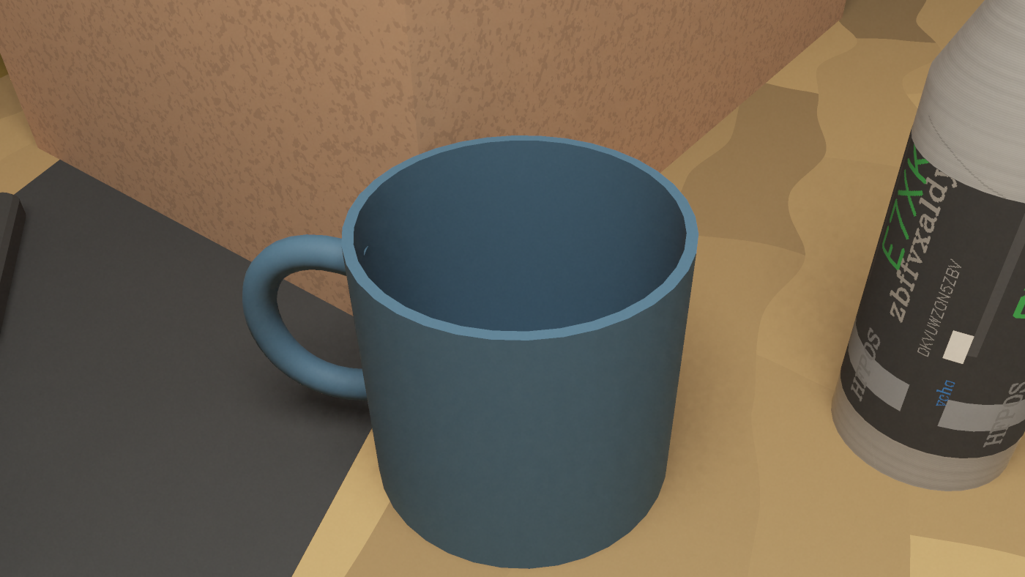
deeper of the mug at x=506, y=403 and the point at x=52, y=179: The point at x=52, y=179.
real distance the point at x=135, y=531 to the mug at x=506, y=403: 5.1 in.
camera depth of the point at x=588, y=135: 13.4 in.
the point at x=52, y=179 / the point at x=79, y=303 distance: 4.0 in.
